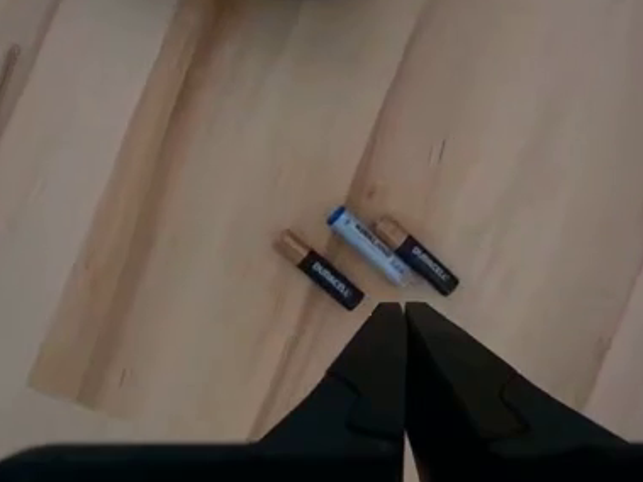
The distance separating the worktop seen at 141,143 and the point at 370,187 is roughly 95 millimetres.
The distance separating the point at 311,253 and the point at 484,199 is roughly 79 millimetres.
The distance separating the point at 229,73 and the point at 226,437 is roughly 151 millimetres.
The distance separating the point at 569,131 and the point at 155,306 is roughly 193 millimetres.
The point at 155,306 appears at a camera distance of 228 millimetres.
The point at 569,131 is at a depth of 236 millimetres.
